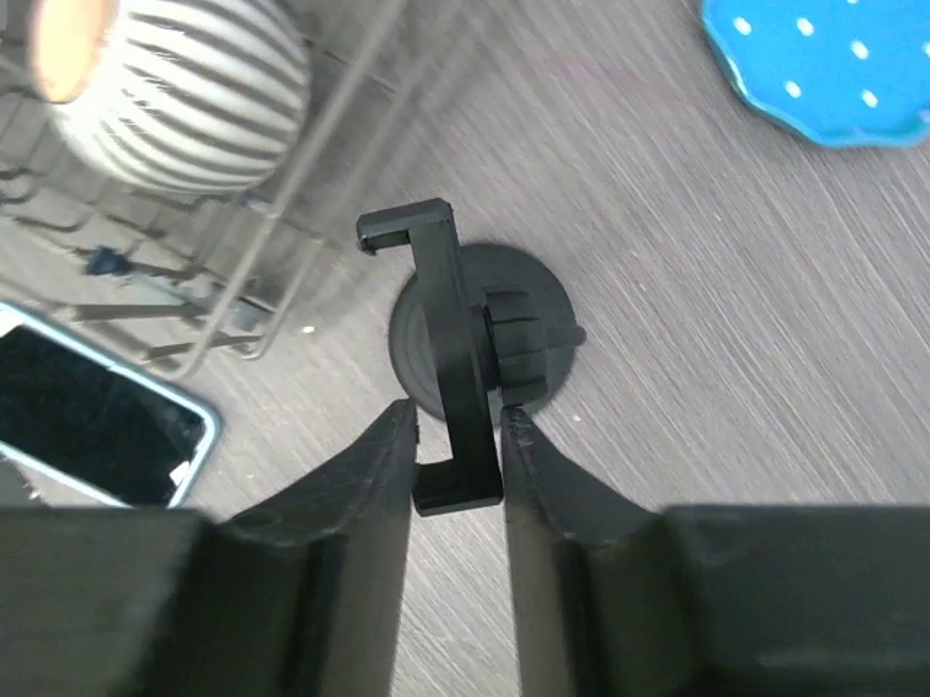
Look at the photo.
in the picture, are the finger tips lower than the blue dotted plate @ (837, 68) yes
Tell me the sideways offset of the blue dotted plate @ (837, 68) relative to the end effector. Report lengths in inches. right by 8.8
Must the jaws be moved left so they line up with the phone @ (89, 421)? yes
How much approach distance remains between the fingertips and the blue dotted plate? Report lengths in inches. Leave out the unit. 10.4
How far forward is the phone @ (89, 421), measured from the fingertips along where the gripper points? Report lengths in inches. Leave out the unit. 3.7
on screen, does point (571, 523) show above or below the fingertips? below
